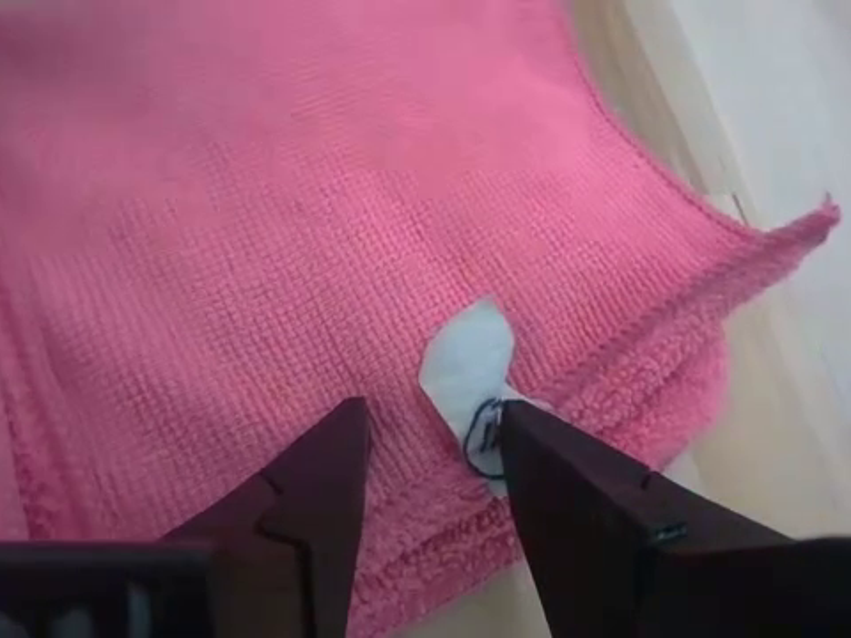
what correction lines the end effector up with the pink towel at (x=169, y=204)? horizontal and vertical
A: 5 centimetres to the left, 4 centimetres up
B: 5 centimetres to the right, 4 centimetres up
C: 5 centimetres to the right, 4 centimetres down
D: 5 centimetres to the left, 4 centimetres down
A
How far ahead along the tool axis is the pink towel from the TCP?
A: 4 centimetres
B: 12 centimetres
C: 2 centimetres
D: 7 centimetres
C
